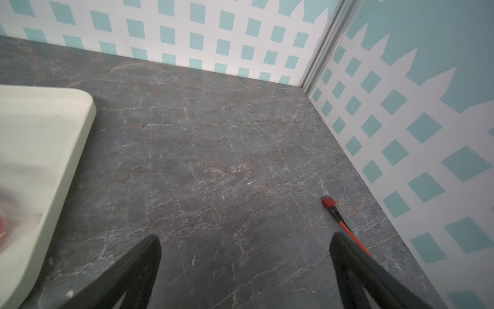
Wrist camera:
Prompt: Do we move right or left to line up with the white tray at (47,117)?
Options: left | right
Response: left

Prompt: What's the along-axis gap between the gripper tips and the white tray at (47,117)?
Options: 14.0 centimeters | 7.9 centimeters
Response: 14.0 centimeters

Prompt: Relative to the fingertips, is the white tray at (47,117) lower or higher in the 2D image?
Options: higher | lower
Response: higher

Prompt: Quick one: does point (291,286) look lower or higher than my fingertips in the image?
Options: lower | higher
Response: lower

